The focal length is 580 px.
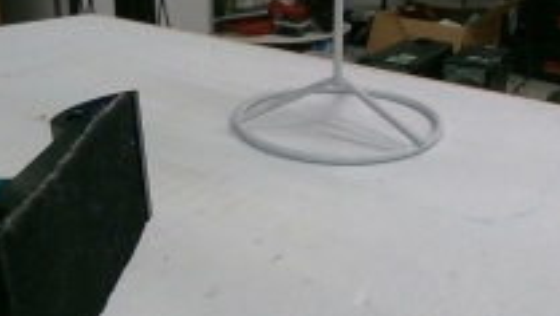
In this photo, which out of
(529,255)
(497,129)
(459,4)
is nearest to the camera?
(529,255)

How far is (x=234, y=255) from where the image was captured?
0.24 m

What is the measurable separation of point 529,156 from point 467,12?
2581mm

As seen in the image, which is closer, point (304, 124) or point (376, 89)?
point (304, 124)

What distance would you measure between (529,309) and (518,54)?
280.7cm

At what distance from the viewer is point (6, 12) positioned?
2381 millimetres

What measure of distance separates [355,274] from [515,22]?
9.137ft

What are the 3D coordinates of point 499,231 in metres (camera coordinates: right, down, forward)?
(0.098, 0.033, 0.258)

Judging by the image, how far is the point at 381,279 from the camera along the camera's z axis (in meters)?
0.23

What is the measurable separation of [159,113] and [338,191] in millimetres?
159

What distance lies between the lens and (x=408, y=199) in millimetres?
287

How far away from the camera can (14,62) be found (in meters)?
0.52

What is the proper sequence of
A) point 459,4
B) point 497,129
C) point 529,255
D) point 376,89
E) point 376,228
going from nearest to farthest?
point 529,255 → point 376,228 → point 497,129 → point 376,89 → point 459,4

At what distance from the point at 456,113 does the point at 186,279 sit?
248 mm

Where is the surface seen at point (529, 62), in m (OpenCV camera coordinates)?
(1.219, -0.462, 2.733)

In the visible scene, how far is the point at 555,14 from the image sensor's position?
8.323ft

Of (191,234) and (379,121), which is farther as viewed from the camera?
(379,121)

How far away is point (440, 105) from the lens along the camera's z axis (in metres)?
0.42

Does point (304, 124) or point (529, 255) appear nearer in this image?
point (529, 255)

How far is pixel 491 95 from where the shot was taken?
44.1cm

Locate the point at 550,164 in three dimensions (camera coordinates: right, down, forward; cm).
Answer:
(15.4, 0.4, 32.3)

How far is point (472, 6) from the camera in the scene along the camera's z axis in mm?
3026

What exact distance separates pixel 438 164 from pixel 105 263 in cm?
26.3
